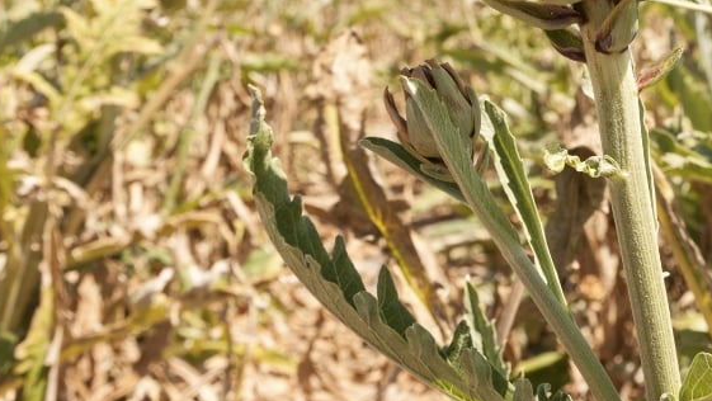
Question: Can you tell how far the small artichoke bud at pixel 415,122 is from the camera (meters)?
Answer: 0.478 m from the camera.

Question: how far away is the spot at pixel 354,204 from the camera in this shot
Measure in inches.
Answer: 31.0 in or so.

